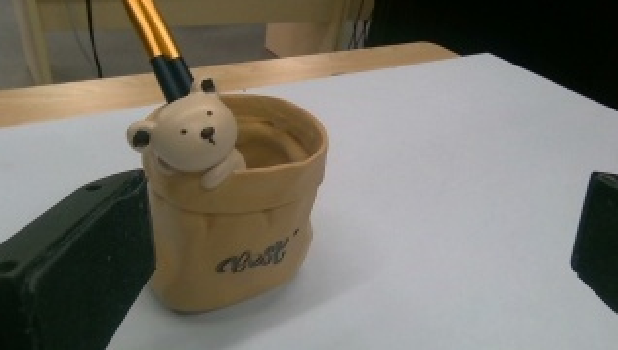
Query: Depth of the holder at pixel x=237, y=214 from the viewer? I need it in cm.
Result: 16.4 cm.
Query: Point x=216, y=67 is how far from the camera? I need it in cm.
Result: 46.9 cm.
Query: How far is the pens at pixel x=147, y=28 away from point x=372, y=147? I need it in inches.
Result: 8.0 in.
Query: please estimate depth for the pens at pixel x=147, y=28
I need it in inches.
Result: 7.0 in.
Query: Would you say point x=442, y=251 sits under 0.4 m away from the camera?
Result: Yep.
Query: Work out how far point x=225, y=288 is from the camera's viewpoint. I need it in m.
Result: 0.183 m.
